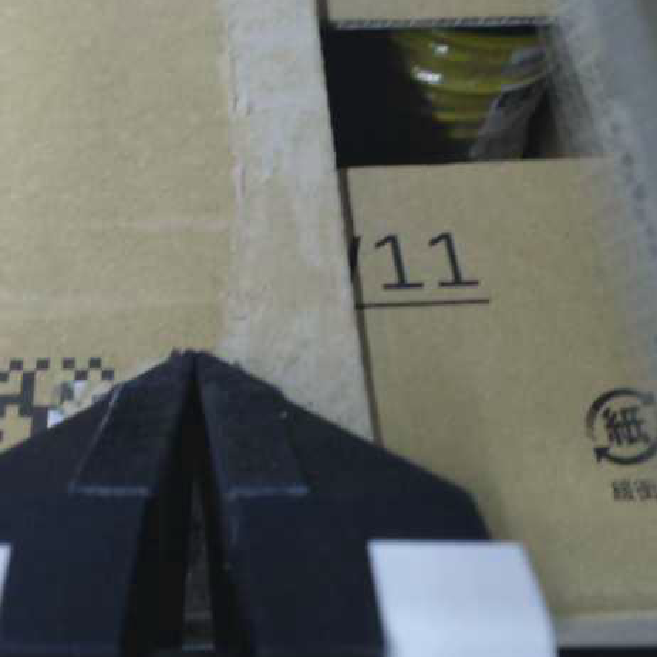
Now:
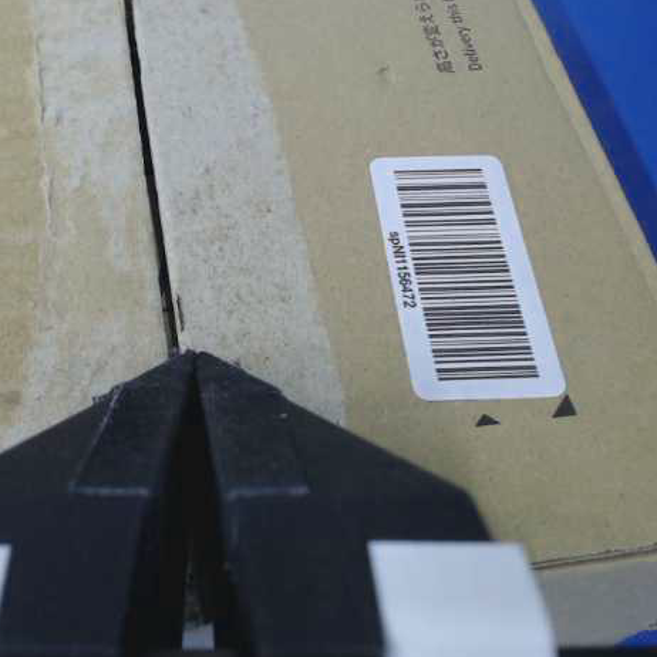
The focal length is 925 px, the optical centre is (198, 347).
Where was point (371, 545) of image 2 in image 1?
on the gripper
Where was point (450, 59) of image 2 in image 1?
moved
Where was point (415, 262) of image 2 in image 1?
moved
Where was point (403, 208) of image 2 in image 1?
moved
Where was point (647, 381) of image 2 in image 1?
out of view
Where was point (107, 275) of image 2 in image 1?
[299, 269]
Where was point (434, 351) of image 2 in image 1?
moved
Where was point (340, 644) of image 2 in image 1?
on the gripper
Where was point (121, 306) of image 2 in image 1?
[313, 301]
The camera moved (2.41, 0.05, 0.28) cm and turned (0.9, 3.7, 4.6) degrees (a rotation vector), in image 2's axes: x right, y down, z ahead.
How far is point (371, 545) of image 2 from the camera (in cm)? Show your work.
In image 1: it moves with the camera, so can't triangulate
Depth by eye ~ 8.4 cm
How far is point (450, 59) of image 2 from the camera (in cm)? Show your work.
In image 1: it moved, so can't triangulate
Depth by eye ~ 20.7 cm
